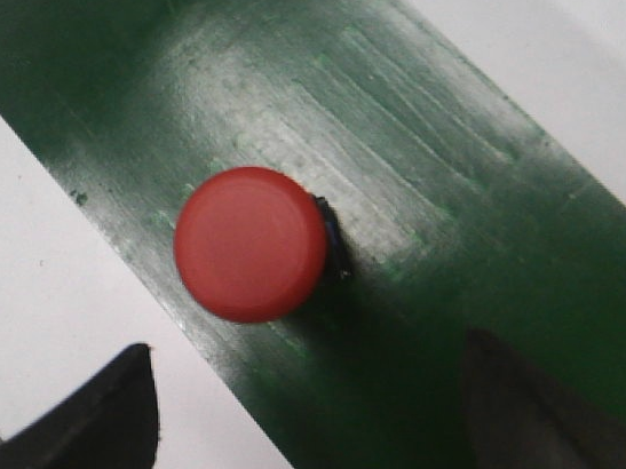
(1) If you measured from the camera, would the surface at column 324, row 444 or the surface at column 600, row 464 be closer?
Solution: The surface at column 600, row 464.
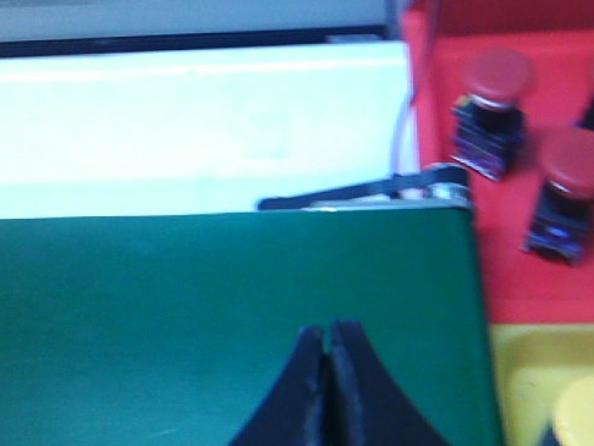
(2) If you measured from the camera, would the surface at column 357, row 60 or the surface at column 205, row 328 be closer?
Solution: The surface at column 205, row 328.
